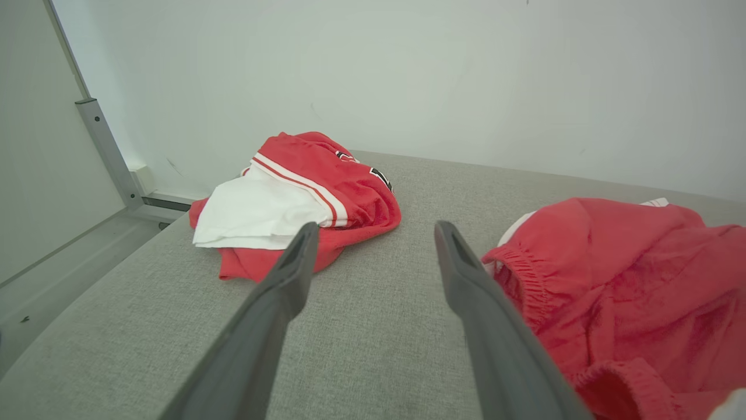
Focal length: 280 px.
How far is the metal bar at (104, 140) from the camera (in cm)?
68.3
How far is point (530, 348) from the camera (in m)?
0.06
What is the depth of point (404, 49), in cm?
54.7
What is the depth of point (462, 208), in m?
0.33
